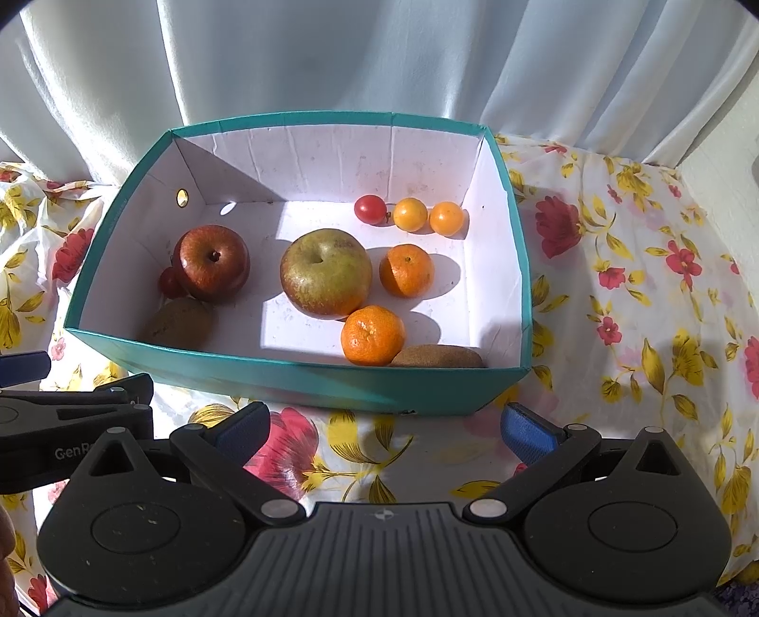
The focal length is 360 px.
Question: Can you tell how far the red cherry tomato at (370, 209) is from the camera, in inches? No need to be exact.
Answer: Roughly 12 in

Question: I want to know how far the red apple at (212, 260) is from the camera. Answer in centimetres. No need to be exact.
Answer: Roughly 26 cm

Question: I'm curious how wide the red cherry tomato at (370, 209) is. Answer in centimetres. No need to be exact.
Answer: Roughly 3 cm

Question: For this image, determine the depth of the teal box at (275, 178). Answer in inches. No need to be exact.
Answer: Roughly 12 in

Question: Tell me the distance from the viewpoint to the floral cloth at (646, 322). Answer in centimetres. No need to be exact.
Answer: Roughly 29 cm

